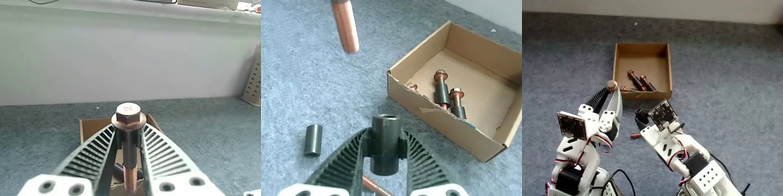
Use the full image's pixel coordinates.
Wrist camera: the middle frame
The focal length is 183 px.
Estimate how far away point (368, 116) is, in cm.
24.9
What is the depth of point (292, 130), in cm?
23.2
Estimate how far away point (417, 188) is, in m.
0.08
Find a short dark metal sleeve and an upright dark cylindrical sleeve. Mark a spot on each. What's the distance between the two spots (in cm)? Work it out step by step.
Short dark metal sleeve: at (313, 140), depth ≈ 21.0 cm
Upright dark cylindrical sleeve: at (385, 149), depth ≈ 11.4 cm
Offset in the image plane ≈ 8.8 cm
Depth offset = 21.0 - 11.4 = 9.6 cm
Distance = sqrt(offset in the image plane^2 + depth offset^2) = sqrt(8.8^2 + 9.6^2) = 13.0 cm
